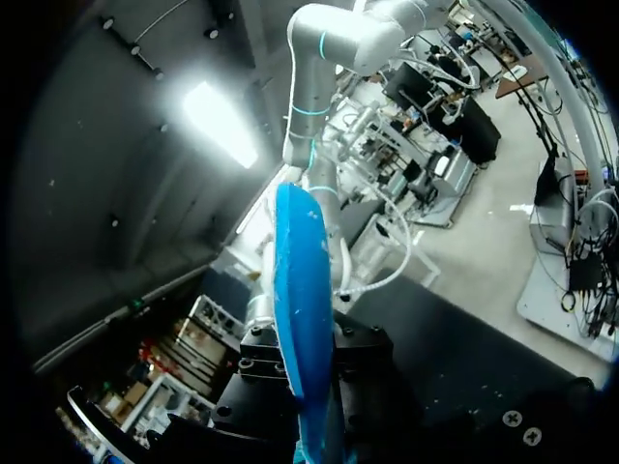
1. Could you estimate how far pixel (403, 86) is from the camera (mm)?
1480 mm
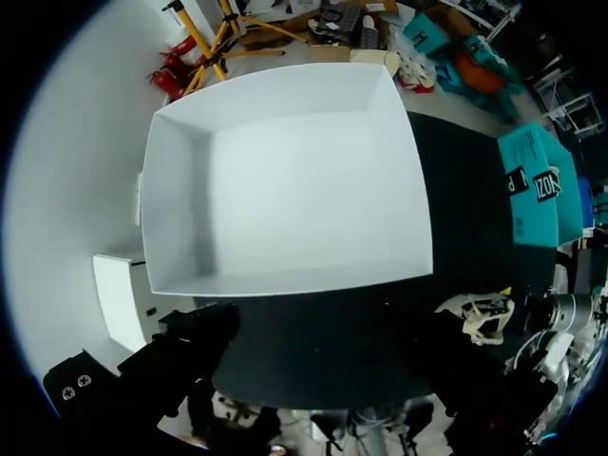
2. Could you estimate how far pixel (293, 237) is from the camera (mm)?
345 mm
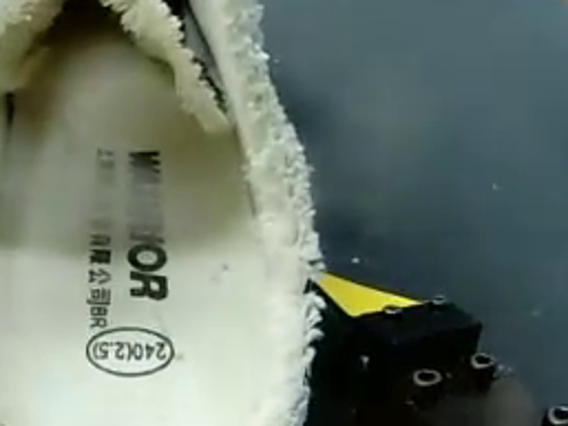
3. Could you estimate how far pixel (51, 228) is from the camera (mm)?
99 mm
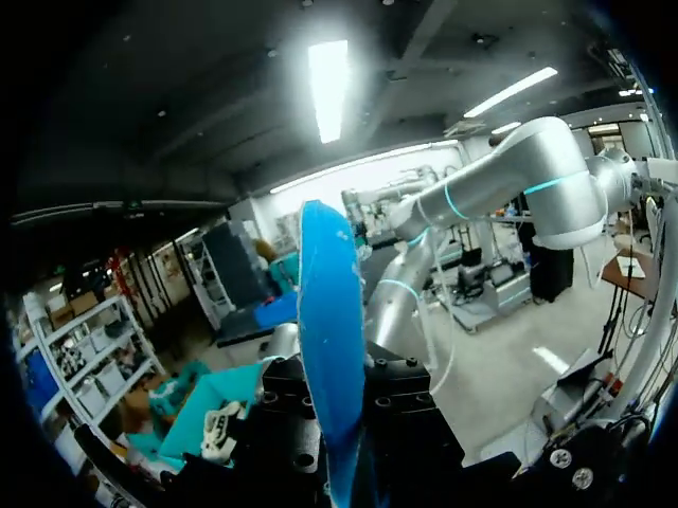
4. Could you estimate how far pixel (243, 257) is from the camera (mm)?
1721 mm
